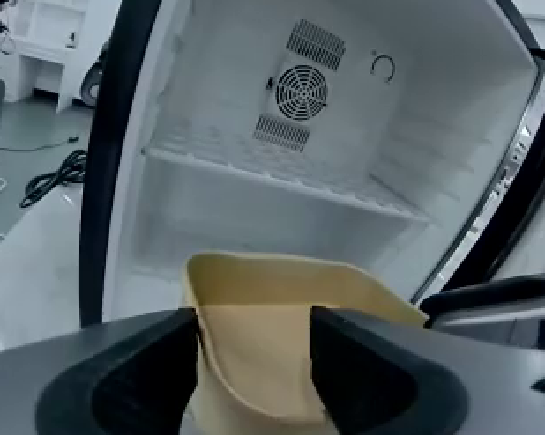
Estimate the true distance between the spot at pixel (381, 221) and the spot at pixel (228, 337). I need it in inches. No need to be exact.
14
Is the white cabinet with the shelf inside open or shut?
The cabinet is open, with its inside in plain view.
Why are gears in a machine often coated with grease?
Grease reduces friction and wear between the gear teeth as they turn.
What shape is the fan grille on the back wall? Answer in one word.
Round
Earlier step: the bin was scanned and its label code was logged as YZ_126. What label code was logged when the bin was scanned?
The logged label code was YZ_126.
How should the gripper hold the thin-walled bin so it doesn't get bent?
Grip its wall gently and keep it level while moving it slowly.
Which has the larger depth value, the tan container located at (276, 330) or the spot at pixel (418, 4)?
spot at pixel (418, 4)
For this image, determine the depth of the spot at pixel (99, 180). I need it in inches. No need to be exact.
6
